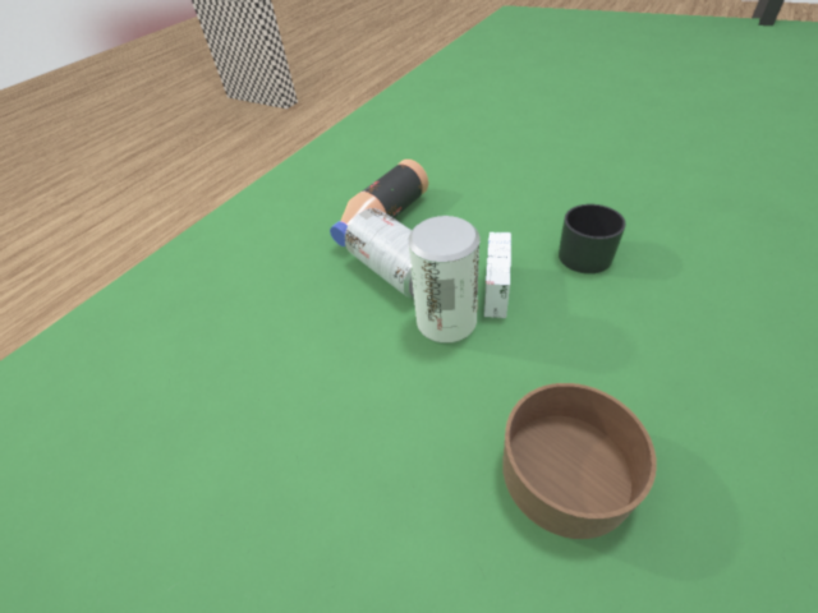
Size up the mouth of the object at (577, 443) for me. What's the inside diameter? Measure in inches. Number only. 4.0
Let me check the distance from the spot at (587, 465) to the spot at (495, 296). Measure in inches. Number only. 7.2
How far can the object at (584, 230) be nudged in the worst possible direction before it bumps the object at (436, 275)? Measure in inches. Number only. 5.3
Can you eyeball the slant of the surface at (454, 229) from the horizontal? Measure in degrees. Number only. 0
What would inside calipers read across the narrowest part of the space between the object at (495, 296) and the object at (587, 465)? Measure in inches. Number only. 4.8
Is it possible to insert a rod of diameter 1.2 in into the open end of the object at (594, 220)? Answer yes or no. Yes.
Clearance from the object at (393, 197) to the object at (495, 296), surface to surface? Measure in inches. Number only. 5.8
